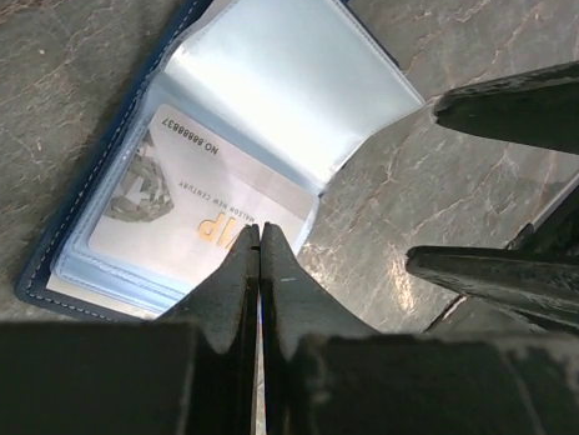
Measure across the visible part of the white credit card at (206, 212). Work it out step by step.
Real span ≈ 5.3 cm
Edges: (172, 277), (239, 151)
Span in pixels = √((239 - 172)² + (277 - 151)²) = 143 px
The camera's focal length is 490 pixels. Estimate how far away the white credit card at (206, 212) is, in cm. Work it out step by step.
Distance = focal length · real span / span in pixels = 490 · 5.3 / 143 = 18.2 cm
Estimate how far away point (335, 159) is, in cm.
21.7
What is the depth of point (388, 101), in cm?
20.8
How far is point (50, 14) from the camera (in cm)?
14.9
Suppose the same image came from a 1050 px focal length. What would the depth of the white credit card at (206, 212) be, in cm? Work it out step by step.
Distance = focal length · real span / span in pixels = 1050 · 5.3 / 143 = 38.9 cm
